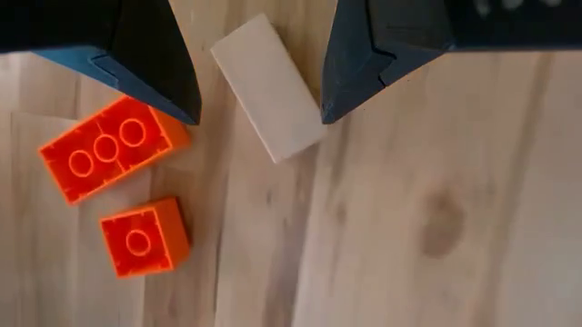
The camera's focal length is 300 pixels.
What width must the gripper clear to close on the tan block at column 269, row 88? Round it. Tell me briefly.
Probably around 3 cm.

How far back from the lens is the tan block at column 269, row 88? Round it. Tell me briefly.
Approximately 13 cm.

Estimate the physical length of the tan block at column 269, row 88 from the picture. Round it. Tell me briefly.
Best guess, 6 cm.

